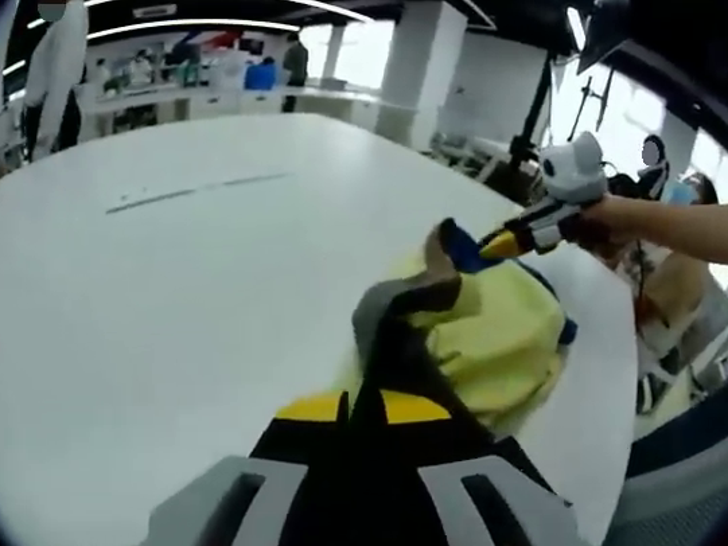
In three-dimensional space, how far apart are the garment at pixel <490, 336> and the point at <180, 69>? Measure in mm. 5649 millimetres
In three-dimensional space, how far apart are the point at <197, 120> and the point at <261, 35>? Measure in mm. 5382 millimetres
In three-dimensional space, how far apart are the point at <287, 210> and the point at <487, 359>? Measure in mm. 273 millimetres
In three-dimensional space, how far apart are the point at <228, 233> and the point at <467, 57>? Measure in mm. 5132 millimetres
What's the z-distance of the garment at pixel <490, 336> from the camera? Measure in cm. 14.5 centimetres
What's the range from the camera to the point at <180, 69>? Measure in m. 3.186 metres
